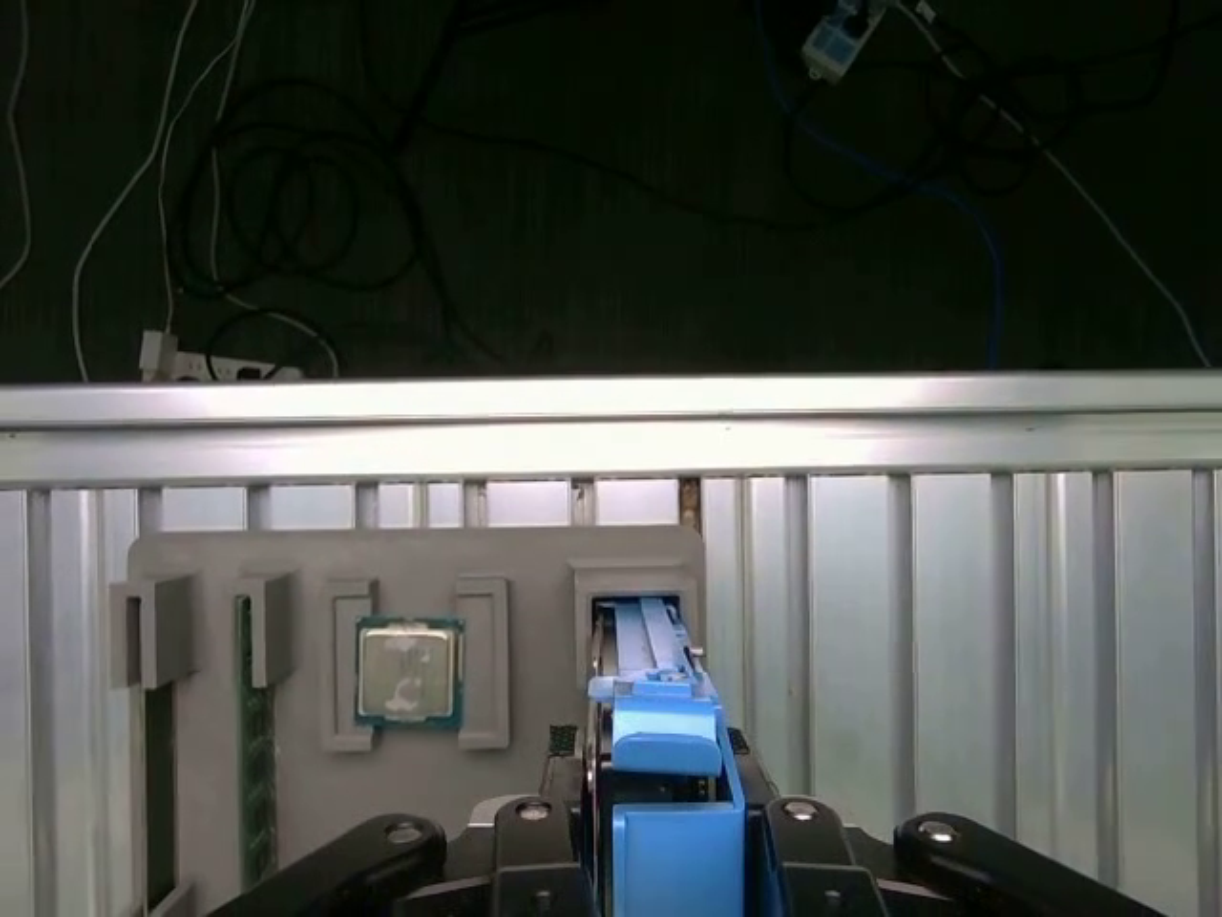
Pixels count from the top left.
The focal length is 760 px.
1. From the camera's viewpoint, would 'go left of the disk' be a good hint for finding the processor?
yes
2. Moving rightward in the image from the disk, is the gripper heading toward or away from the processor?
away from
3. With two side-by-side cameras at this spot, which would have the bigger pixel offset between views: the disk or the processor?
the disk
4. Viewed in portrait after a clockwise quarter-turn, does the grey parts tray located at (x=212, y=554) lie toward the bottom or top?
top
5. In the picture, is moving to the grey parts tray located at (x=212, y=554) from the centre a move away from or towards the left edge?
towards
